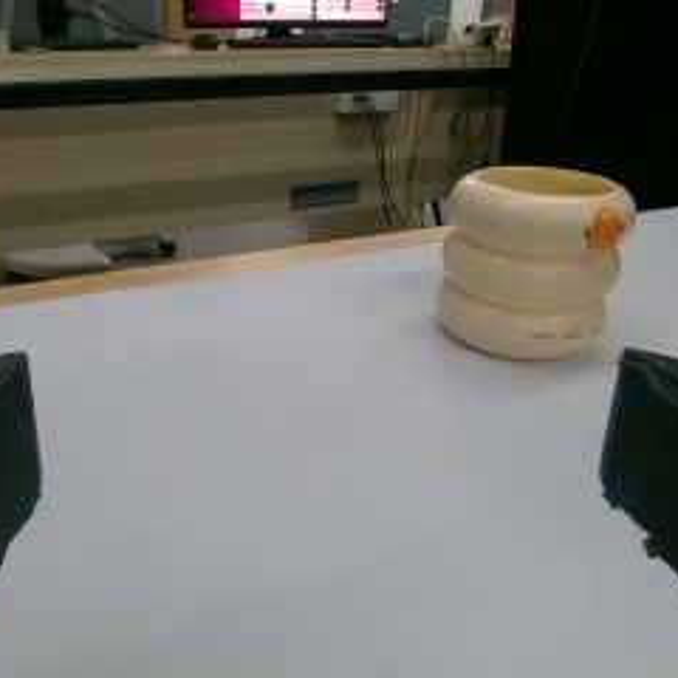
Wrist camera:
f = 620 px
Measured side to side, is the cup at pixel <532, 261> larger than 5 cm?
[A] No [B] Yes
B
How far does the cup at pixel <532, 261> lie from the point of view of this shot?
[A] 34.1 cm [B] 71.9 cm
A
